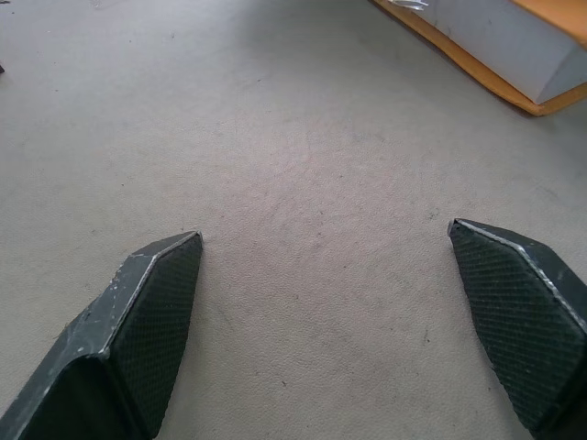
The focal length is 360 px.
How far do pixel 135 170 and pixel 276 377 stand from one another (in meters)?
0.081

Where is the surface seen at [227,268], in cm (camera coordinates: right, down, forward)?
(-1.9, 1.3, 10.2)

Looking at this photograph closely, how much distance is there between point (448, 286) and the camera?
0.320ft

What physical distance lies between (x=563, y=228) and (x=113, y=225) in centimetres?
13.5

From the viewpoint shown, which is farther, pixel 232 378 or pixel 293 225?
pixel 293 225

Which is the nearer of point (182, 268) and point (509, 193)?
point (182, 268)

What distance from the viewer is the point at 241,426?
3.19 inches

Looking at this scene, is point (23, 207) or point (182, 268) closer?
point (182, 268)

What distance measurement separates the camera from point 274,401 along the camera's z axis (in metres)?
0.084

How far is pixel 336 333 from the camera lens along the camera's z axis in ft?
0.301

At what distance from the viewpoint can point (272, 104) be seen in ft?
0.453

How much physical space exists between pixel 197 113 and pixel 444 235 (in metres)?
0.098

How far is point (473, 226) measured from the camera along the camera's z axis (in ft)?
0.293

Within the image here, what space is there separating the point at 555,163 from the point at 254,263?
105 millimetres

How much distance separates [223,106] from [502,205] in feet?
0.339

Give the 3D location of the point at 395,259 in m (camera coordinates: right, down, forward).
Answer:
(0.029, 0.011, 0.102)

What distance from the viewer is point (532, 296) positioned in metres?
0.067

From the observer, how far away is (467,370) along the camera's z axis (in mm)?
86

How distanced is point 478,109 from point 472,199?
0.141 ft

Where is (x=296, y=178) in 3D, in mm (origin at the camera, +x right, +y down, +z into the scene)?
(1, -14, 118)

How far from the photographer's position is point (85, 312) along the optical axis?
0.064 meters
